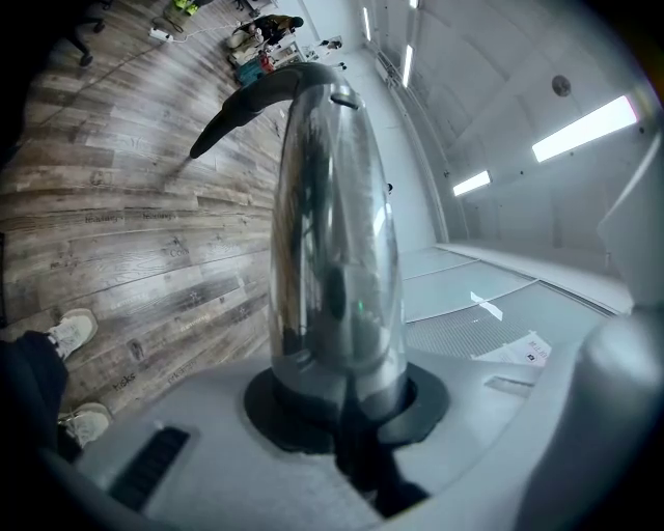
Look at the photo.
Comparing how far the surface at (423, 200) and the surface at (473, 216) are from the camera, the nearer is the surface at (473, 216).
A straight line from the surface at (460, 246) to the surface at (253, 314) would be 4.04 m long.
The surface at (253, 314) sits 0.94 m from the camera.
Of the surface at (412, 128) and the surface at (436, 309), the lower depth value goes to the surface at (436, 309).
